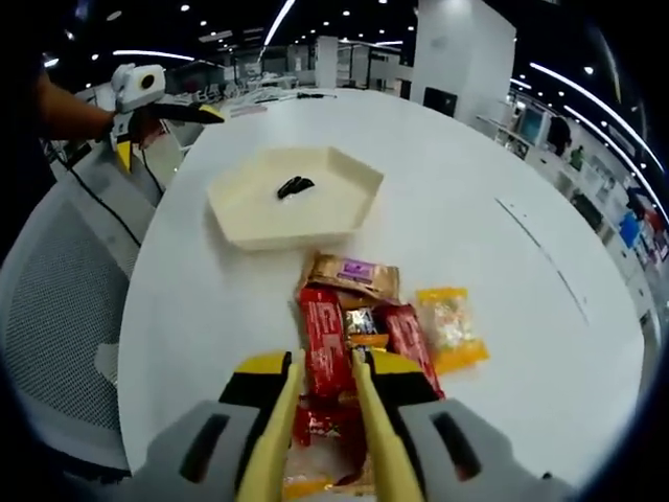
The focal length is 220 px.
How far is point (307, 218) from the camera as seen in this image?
0.238m

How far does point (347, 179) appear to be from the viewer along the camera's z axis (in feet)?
0.960

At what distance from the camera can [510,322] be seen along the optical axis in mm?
160

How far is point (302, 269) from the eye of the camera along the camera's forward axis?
19.7 centimetres

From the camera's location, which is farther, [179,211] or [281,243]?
[179,211]

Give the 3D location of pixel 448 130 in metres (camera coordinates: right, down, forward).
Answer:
(0.448, -0.479, 0.641)

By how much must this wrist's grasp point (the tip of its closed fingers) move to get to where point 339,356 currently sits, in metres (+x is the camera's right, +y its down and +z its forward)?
(-0.005, 0.010, 0.007)

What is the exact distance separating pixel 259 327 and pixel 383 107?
1.013 meters

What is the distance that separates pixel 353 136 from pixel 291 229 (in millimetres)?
353

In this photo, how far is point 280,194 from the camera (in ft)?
0.835

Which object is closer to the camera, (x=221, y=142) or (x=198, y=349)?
(x=198, y=349)

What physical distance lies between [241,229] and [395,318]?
0.579 feet

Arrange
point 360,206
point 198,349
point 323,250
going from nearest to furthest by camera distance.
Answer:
1. point 198,349
2. point 323,250
3. point 360,206

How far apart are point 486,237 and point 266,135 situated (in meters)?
0.501

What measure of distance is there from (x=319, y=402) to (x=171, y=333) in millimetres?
136

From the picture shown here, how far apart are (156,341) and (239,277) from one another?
10.4cm

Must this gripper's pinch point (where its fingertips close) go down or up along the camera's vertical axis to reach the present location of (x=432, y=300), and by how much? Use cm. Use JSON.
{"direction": "up", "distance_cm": 2.0}

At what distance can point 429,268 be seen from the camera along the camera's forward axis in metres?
0.205

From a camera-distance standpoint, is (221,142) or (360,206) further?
(221,142)

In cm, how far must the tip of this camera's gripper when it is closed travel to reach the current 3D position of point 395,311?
5.2

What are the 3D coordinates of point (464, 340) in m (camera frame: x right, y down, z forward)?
(0.101, 0.063, 0.135)

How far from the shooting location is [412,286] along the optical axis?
0.190 meters

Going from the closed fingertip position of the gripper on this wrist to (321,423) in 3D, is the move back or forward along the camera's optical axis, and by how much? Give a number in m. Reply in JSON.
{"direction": "back", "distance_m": 0.024}

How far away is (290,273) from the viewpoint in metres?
0.196

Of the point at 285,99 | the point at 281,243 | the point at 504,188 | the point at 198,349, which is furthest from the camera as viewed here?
the point at 285,99

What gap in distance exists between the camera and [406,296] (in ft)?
0.599

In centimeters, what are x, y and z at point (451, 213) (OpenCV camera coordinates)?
(16.8, -6.0, 26.9)
